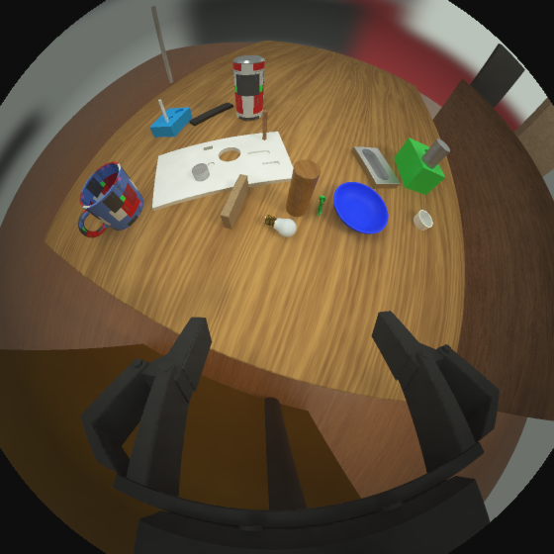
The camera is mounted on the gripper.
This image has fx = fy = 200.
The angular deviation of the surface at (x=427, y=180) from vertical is 0°.
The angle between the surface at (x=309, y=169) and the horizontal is 0°.
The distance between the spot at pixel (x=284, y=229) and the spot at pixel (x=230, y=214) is 67 millimeters.
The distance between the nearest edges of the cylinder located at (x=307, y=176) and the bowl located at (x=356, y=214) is 33 millimeters.
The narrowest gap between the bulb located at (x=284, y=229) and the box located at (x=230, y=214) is 38 millimeters.
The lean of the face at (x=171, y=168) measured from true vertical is 90°.
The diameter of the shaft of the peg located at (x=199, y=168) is 24 millimeters.
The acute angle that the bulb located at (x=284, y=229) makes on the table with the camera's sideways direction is 25°.
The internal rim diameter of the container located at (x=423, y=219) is 30 millimeters.
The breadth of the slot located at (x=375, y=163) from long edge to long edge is 29 millimeters.
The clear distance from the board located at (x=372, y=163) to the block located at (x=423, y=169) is 24 millimeters.
